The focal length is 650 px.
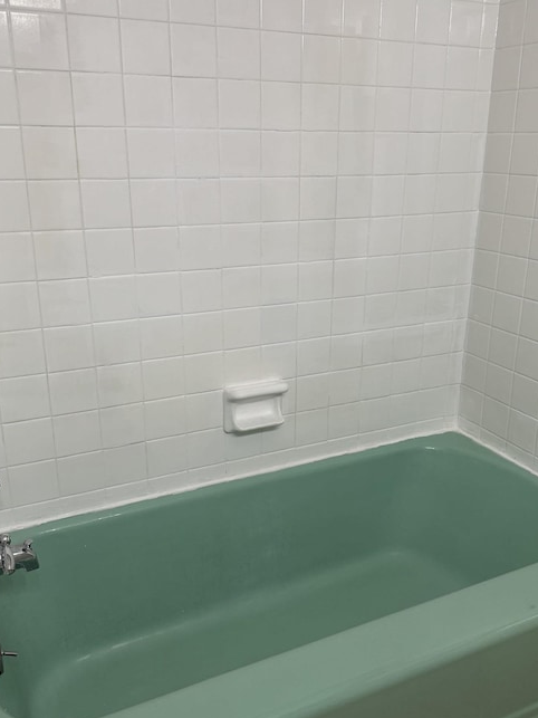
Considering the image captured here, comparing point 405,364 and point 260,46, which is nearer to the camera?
point 260,46

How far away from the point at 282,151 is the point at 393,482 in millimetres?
1066

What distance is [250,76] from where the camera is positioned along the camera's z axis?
155 cm

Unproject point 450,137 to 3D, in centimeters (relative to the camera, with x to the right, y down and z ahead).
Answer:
(52, -63, 184)

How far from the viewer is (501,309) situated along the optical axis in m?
1.92

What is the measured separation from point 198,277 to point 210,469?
542 millimetres

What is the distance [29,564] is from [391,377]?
114 cm

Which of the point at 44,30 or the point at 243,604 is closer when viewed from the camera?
the point at 44,30

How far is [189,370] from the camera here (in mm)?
1703

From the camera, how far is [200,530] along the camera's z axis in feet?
5.89

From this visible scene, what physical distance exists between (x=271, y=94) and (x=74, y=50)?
0.46 metres

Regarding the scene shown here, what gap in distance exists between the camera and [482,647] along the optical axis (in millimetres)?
1275

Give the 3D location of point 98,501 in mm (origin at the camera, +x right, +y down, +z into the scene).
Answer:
(-442, 372, 1707)

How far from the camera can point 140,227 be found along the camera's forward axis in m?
1.54

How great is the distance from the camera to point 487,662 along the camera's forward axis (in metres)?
1.30

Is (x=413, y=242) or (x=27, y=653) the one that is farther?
(x=413, y=242)

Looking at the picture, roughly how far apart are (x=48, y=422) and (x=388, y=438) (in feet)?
3.41

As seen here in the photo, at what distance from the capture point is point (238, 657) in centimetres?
170

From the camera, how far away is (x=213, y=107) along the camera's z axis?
1.53m

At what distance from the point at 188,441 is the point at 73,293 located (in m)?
0.50

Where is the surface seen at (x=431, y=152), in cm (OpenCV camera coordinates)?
(46, -58, 183)
